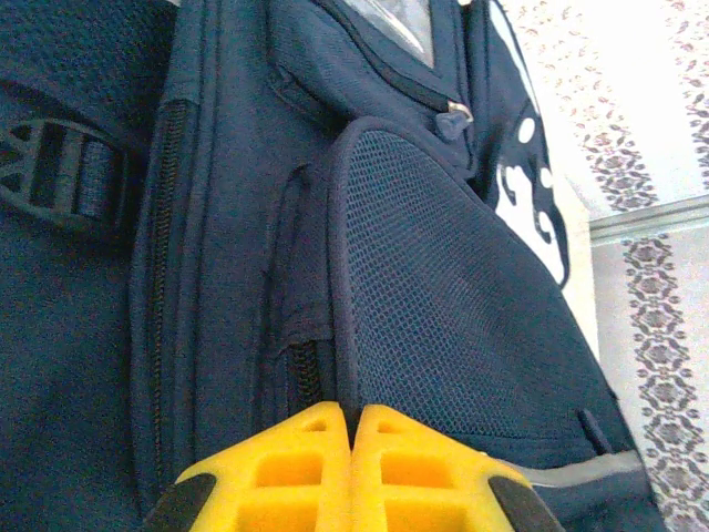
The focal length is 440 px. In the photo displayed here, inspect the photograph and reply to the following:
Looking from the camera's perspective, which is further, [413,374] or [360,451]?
[413,374]

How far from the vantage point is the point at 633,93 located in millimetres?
563

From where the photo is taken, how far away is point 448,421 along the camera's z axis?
4.83 inches

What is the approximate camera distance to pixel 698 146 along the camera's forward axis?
2.042 ft

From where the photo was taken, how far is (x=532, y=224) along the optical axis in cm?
26.9

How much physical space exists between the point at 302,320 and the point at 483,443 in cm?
7.3

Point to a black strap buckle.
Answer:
(51, 173)

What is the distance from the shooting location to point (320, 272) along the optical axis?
0.11 m

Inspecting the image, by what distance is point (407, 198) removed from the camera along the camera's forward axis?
136mm

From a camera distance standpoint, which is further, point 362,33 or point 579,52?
point 579,52

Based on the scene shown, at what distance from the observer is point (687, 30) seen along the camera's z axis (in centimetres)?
48.3

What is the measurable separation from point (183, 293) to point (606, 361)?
78.6 cm

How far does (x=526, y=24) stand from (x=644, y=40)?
0.14 m

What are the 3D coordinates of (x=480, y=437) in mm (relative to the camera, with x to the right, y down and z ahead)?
(41, 51, 133)

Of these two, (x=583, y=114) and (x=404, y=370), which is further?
(x=583, y=114)

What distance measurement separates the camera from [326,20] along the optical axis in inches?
6.34

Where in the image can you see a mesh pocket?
(442, 299)

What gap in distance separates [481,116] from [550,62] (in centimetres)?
39.1

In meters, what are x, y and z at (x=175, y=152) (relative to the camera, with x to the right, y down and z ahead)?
(-0.051, -0.035, 0.130)
